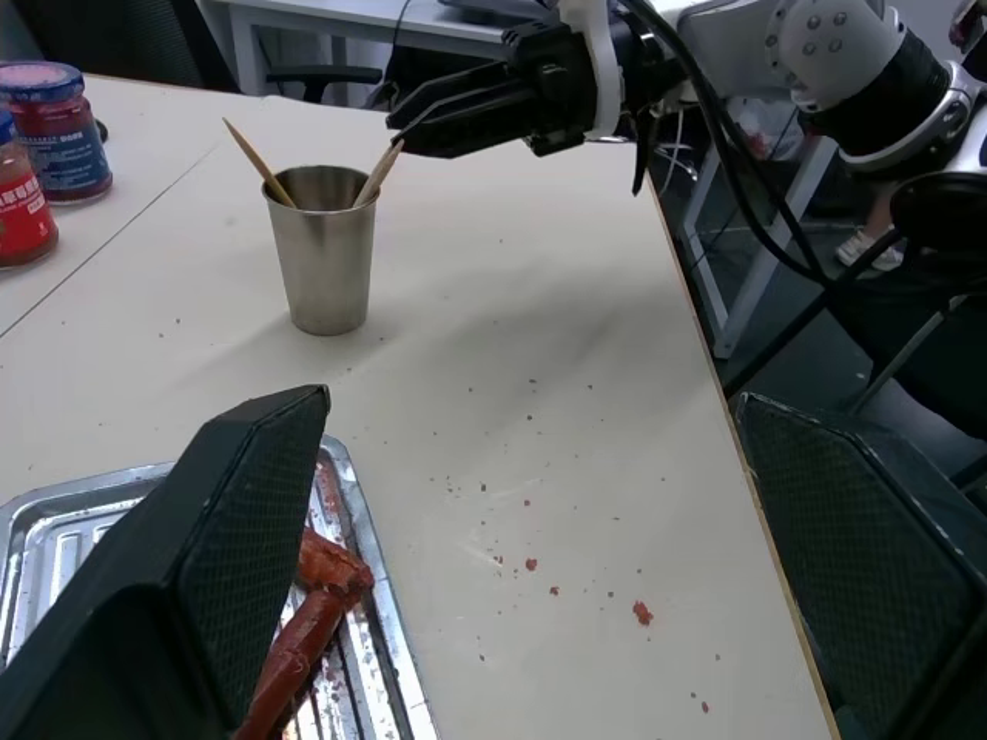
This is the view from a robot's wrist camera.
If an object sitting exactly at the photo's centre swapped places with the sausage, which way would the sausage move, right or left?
right

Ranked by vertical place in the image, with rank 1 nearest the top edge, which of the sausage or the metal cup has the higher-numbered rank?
the sausage

